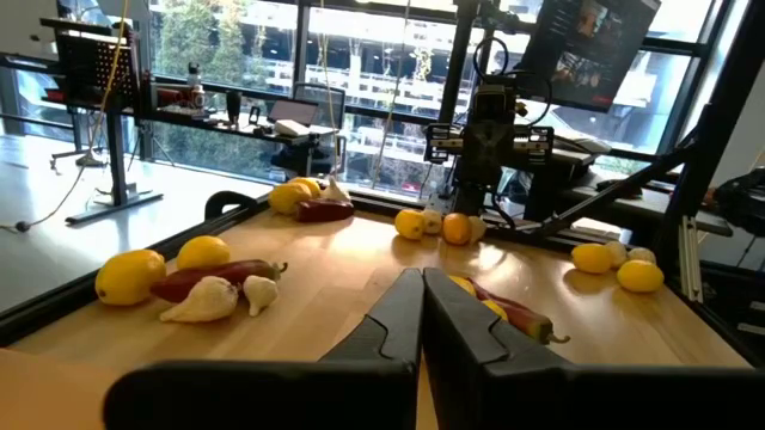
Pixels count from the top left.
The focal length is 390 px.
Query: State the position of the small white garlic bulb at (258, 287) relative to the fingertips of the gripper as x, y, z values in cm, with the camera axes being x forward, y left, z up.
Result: [29.5, 14.3, -5.3]
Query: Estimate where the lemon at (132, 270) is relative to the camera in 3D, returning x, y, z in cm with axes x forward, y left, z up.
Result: [37.8, 25.0, -5.1]
